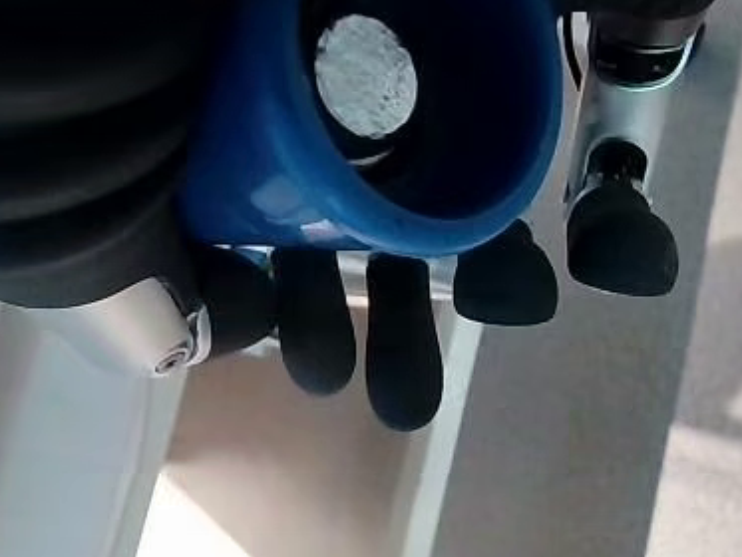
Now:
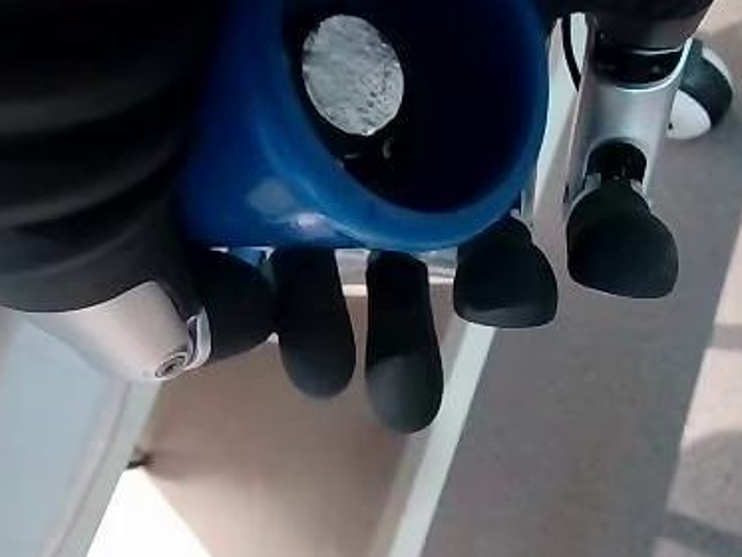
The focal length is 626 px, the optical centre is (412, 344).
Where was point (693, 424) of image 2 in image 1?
[690, 366]
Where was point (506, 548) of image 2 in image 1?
[518, 500]
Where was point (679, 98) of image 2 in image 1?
hidden
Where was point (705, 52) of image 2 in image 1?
out of view
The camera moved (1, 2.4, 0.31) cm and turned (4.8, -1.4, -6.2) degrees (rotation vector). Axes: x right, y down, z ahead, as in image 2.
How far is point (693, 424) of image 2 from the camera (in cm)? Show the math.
Same point in image 1: (690, 366)
Lens distortion: small
With the camera's turn undone = (690, 366) rotated by (-4.8, 1.4, 6.2) degrees = (704, 451)
Parallax in y = 451 - 424 = 27 px
Pixels from centre = 451 - 344 = 107 px
Depth = (focal length × move down - pixels from centre × move ahead) / parallax = (626 × 2.4 - 107 × 0.31) / 27 = (1502.4 - 33.17) / 27 = 1469.23 / 27 = 54.4 cm
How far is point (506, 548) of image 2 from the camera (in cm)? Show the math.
Same point in image 1: (518, 500)
Lens distortion: small
With the camera's turn undone = (518, 500) rotated by (-4.8, 1.4, 6.2) degrees = (516, 570)
Parallax in y = 570 - 548 = 22 px
Pixels from centre = 570 - 344 = 226 px
Depth = (focal length × move down - pixels from centre × move ahead) / parallax = (626 × 2.4 - 226 × 0.31) / 22 = (1502.4 - 70.06) / 22 = 1432.34 / 22 = 65.1 cm
